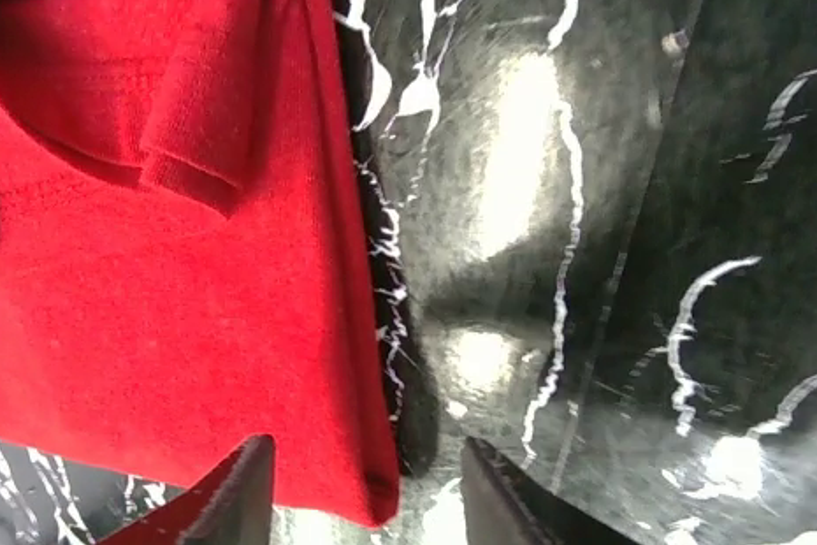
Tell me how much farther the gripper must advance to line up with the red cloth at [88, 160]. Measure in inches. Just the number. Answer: 2.4
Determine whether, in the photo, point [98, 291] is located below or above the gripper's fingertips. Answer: above
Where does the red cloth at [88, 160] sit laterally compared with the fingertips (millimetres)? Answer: 66 to the left
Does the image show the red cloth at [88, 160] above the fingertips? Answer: yes
